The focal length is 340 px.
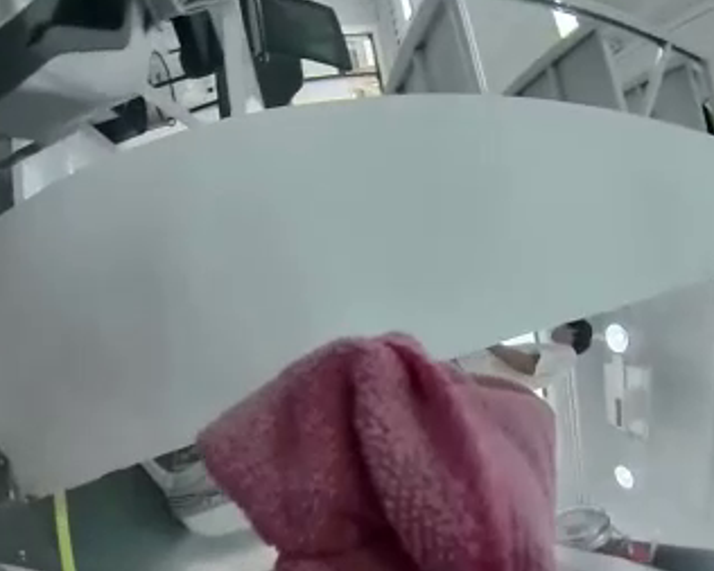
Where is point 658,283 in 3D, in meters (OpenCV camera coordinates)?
(0.461, -0.032, 0.408)

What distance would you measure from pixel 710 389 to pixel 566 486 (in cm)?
401.8

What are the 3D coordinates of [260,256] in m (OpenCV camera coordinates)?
(-0.101, -0.032, 0.388)

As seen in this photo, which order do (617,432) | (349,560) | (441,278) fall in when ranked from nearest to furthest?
1. (349,560)
2. (441,278)
3. (617,432)

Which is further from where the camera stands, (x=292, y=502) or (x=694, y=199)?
(x=694, y=199)

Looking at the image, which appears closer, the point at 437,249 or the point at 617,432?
the point at 437,249

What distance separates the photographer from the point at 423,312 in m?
0.386

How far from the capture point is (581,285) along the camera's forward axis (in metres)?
0.399

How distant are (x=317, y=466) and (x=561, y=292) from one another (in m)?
0.405

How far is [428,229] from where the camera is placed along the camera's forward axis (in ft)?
1.307

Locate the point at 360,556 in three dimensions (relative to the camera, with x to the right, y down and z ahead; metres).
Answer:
(-0.005, 0.088, 0.094)

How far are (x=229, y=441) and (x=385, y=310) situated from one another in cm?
27.5

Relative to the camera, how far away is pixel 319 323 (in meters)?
0.380

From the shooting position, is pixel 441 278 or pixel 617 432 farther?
pixel 617 432

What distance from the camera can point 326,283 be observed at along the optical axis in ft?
1.267

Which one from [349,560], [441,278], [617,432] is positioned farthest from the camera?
[617,432]

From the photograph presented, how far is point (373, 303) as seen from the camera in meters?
0.385

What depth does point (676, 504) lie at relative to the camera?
3.545m

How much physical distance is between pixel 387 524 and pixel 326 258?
0.317 m

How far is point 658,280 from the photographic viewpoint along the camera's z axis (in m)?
0.408

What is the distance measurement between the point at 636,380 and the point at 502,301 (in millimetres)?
6213

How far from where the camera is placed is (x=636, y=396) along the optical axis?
4.338 meters
